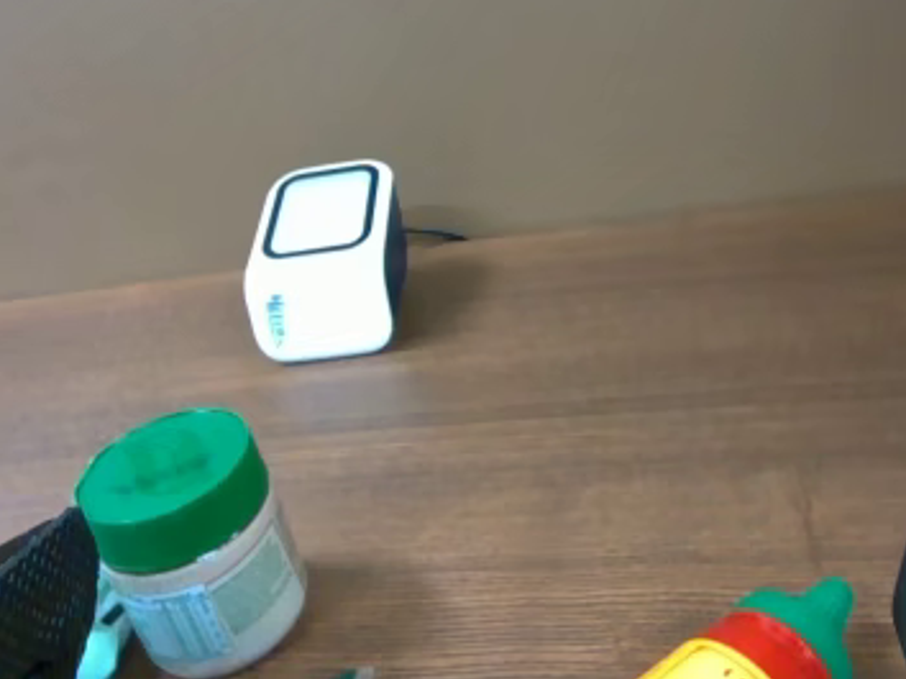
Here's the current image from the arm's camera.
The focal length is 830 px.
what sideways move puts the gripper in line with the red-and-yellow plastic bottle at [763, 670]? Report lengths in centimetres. right 7.3
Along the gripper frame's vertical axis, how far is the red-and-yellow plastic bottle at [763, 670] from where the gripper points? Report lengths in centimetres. down 12.6
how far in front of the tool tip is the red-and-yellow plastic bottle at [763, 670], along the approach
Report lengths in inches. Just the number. 3.4
